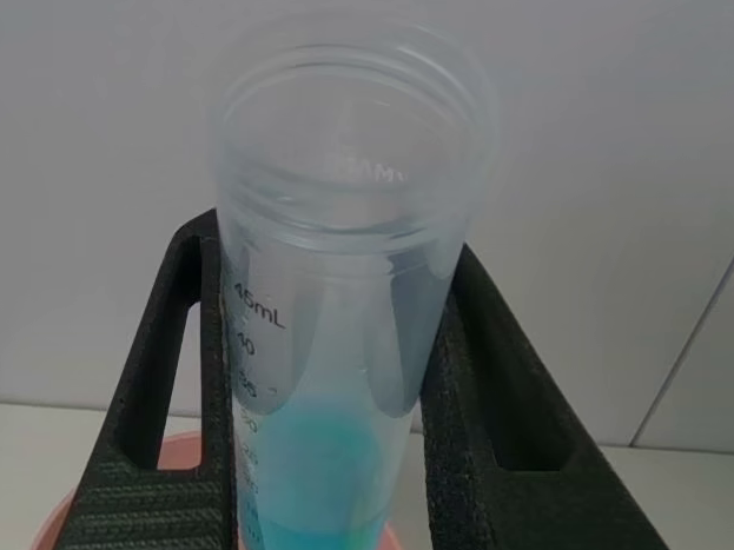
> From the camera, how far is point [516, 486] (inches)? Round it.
3 inches
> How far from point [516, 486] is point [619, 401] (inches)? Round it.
15 inches
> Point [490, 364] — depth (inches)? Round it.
4 inches
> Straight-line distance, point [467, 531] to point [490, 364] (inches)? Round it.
1 inch
